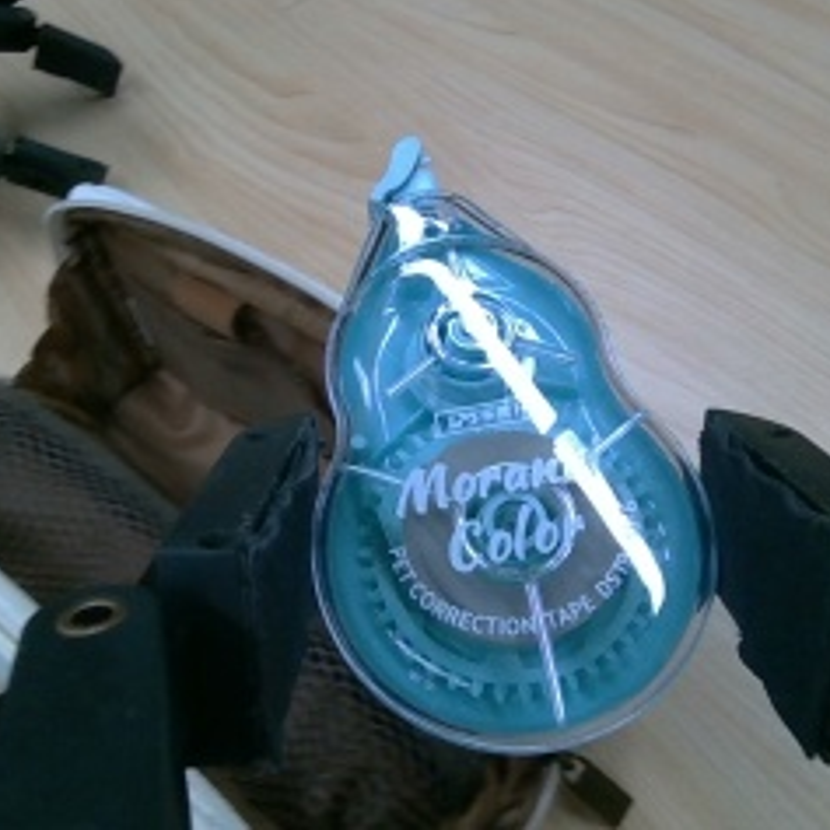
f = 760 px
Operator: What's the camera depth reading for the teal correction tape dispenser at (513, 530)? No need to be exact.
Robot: About 8 cm.
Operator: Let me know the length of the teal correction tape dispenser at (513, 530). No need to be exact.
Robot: About 6 cm.
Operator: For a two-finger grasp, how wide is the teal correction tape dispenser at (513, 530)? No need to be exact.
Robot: About 4 cm.
